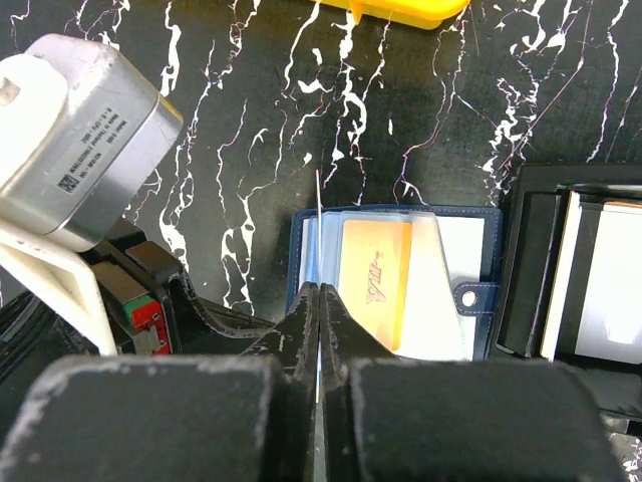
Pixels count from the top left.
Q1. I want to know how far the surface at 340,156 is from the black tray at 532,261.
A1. Approximately 13.5 cm

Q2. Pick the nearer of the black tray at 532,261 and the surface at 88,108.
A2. The surface at 88,108

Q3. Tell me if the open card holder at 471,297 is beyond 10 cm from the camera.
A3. Yes

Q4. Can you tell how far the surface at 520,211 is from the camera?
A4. Approximately 21.6 cm

